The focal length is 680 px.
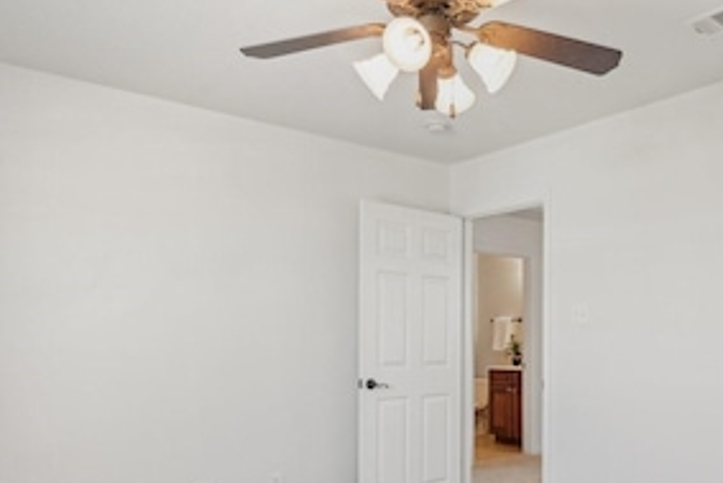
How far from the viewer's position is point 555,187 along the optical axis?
413cm

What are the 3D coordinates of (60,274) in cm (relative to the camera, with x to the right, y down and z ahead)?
(-139, 19, 371)

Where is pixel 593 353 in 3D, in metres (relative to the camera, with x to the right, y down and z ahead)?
(1.36, 0.65, 3.74)

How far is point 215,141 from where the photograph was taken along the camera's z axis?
13.8 feet

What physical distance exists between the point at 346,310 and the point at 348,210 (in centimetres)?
64

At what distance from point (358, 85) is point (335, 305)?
146 centimetres

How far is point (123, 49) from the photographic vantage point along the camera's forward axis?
342 centimetres

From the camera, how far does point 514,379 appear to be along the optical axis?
712 cm

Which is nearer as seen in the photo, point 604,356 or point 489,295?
point 604,356

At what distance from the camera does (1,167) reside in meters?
3.64

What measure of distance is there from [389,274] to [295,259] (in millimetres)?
597

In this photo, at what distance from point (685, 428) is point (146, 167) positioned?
10.3 feet

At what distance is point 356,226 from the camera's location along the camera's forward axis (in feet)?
15.1

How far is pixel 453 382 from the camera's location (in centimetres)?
465

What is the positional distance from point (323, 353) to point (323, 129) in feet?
4.50

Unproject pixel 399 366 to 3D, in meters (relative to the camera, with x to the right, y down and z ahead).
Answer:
(0.27, 0.83, 4.44)

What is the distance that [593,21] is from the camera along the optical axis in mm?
2701

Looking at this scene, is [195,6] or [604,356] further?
[604,356]

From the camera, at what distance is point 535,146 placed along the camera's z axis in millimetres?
4317

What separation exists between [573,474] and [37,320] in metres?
2.90

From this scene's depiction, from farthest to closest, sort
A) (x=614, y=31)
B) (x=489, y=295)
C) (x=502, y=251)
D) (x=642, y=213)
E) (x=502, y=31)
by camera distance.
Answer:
(x=489, y=295)
(x=502, y=251)
(x=642, y=213)
(x=614, y=31)
(x=502, y=31)

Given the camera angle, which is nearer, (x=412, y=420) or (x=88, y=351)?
(x=88, y=351)

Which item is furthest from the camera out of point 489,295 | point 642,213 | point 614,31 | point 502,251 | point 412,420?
point 489,295
